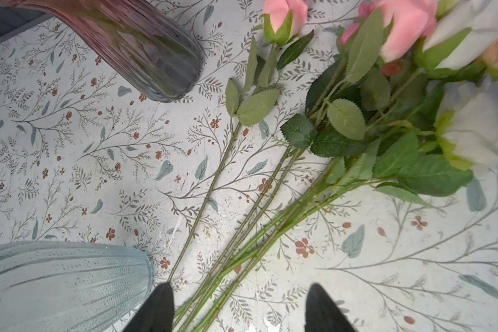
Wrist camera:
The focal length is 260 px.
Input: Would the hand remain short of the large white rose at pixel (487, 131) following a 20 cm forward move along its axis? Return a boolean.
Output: false
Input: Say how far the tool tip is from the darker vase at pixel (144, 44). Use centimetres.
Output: approx 28 cm
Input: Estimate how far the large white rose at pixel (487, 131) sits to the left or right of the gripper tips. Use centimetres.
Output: Looks like 18 cm right.
